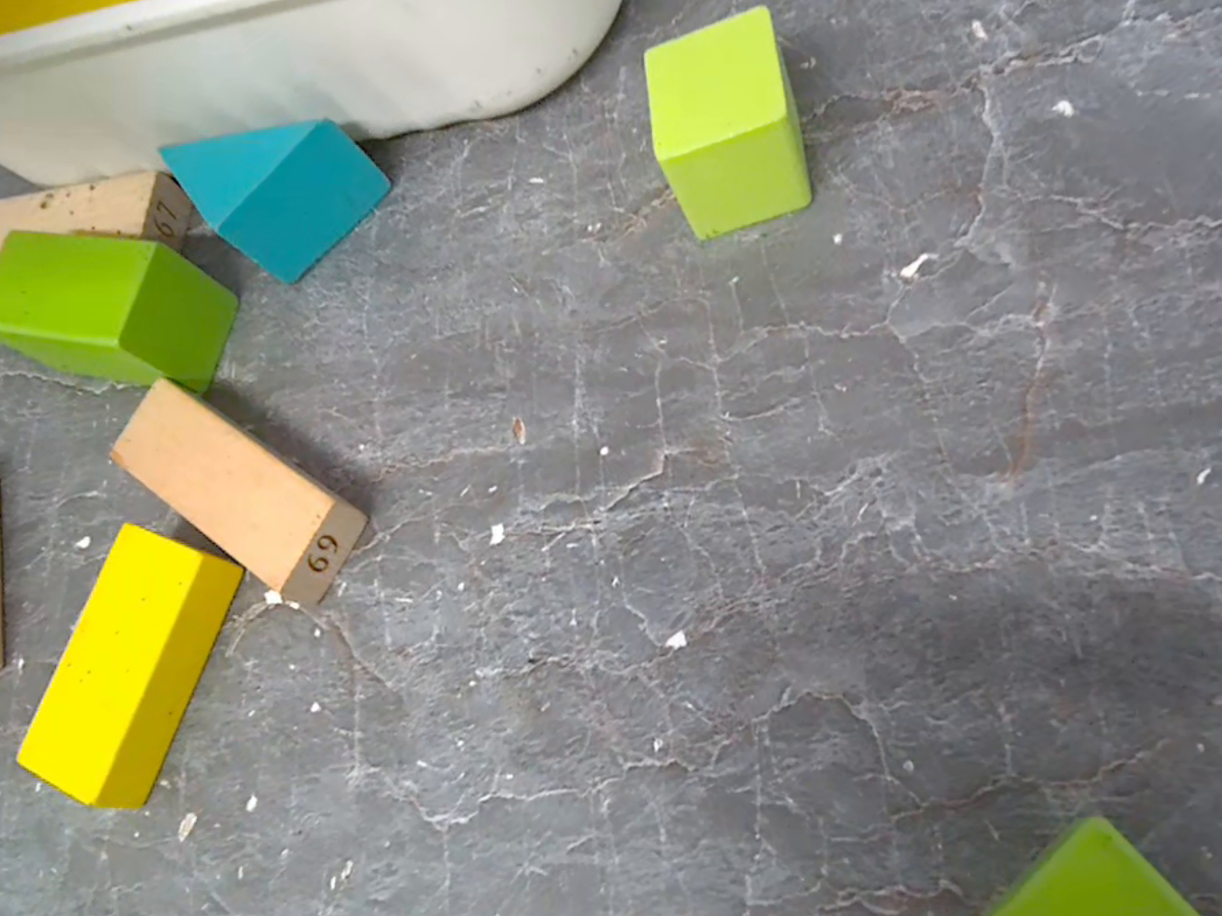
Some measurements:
Operator: If the teal wedge must leave the photo by the nearest side, which way does it travel, left or right?
Robot: Left
Operator: If the hand sits mid-frame, which side of it, right or left, has less room to spare because of the teal wedge?
Robot: Left
Operator: Pulling a blind down over this picture from the top, which disappears first: the teal wedge or the tan brick @ (242,494)?
Robot: The teal wedge
Operator: If the arm must approach the green cube @ (727,125) from the side without crossing over the tan brick @ (242,494) in the image, should it come from the left or right?
Robot: Right
Operator: Which side of the tan brick @ (242,494), right or left as the camera sees it, would you poke so that it slides farther from the green cube @ (727,125)?
Robot: Right
Operator: If you pan a magnifier downward starting at the photo's top edge, which of the tan brick @ (242,494) or the teal wedge does it pass over first?
Robot: The teal wedge
